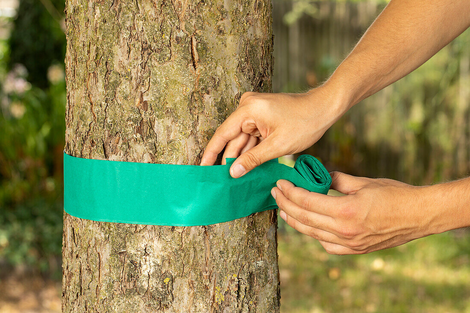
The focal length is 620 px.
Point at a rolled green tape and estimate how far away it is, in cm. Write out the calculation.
Pixel: (178, 191)
Opposite edges: (65, 194), (330, 183)
Apparent span = √((330 − 65)² + (194 − 183)²) = 265 px
Physical span ≈ 27.0 cm
Distance = focal length × physical span ÷ apparent span = 620 × 27.0 ÷ 265 = 63.2 cm
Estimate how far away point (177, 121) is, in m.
0.638
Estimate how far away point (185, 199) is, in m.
0.628
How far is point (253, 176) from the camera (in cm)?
66.5
